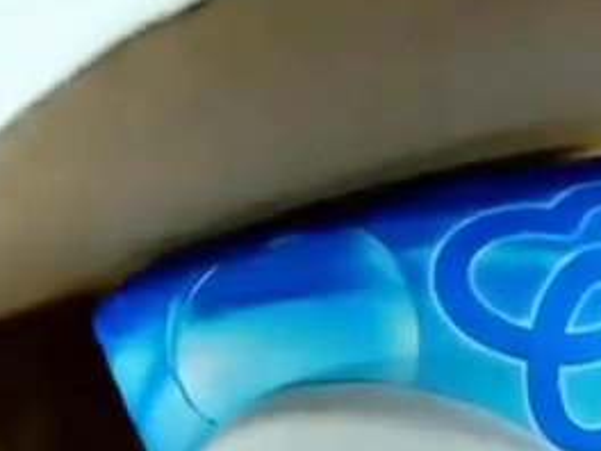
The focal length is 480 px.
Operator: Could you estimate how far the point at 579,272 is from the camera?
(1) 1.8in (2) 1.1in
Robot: 1
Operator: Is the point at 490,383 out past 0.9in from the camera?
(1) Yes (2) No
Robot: 1
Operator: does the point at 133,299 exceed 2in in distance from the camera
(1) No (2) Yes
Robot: 2
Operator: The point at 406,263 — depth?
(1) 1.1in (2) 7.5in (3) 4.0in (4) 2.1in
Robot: 4
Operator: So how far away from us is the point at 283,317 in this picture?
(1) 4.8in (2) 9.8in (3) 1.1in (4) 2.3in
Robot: 4
